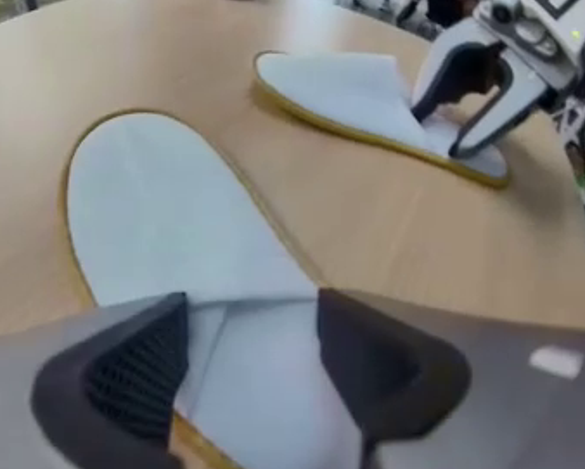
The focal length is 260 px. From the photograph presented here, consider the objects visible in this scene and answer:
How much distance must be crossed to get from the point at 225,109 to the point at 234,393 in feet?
0.62

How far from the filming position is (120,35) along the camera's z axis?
22.8 cm

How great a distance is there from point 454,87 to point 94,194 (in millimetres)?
323

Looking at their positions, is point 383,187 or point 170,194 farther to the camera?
point 383,187

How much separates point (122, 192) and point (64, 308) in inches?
2.53

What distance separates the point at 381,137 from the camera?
0.663 ft

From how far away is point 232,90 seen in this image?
0.669 feet

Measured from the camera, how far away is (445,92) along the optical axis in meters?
0.22

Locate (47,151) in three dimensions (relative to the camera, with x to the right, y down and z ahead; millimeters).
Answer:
(-174, -50, 129)

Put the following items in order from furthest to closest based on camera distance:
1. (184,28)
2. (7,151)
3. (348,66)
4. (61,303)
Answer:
(184,28) > (348,66) > (7,151) > (61,303)

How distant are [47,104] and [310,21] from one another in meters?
0.42

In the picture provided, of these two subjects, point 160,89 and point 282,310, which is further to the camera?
point 160,89

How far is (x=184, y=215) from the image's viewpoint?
0.370 feet

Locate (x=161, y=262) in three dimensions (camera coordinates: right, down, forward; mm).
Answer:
(-56, 14, 106)

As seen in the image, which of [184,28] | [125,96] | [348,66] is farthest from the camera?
[184,28]

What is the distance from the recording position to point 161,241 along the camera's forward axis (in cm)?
10.8

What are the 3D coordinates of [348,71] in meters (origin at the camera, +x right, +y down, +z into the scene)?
(0.057, -0.144, 0.208)

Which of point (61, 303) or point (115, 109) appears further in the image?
point (115, 109)

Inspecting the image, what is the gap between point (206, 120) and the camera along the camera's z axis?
0.18 meters

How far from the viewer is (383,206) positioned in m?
0.17

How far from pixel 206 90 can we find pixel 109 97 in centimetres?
9.0

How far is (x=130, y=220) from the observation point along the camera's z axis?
0.11m

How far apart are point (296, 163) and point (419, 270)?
103 mm
